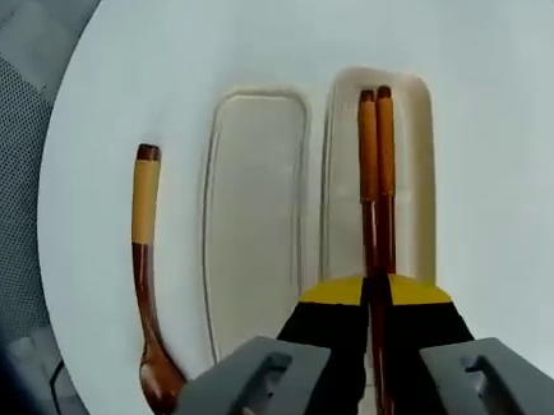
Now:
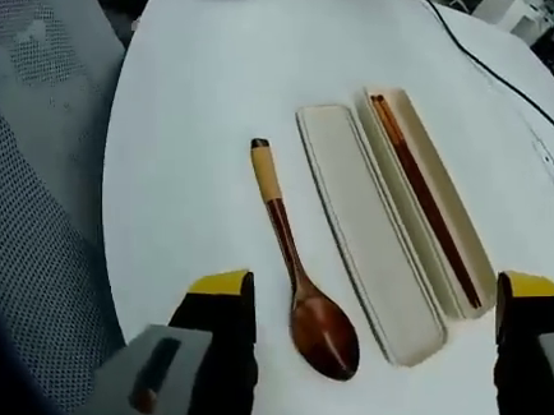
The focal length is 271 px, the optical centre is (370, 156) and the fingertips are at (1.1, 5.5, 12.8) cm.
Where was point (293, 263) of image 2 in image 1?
[146, 328]
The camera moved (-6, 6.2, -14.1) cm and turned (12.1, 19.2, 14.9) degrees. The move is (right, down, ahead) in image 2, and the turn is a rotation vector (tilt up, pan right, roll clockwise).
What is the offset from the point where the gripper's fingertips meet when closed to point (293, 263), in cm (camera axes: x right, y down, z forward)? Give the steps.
In image 1: (146, 328)
Lens distortion: too large to triangulate
Estimated depth ≈ 16.6 cm
Right of the camera ≈ -5.1 cm
Down from the camera ≈ 7.2 cm
Offset = (right, down, depth) - fingertips = (-5.1, 7.2, 16.6) - (1.1, 5.5, 12.8) = (-6.2, 1.7, 3.8) cm
Would closing now pinch that exact spot? no
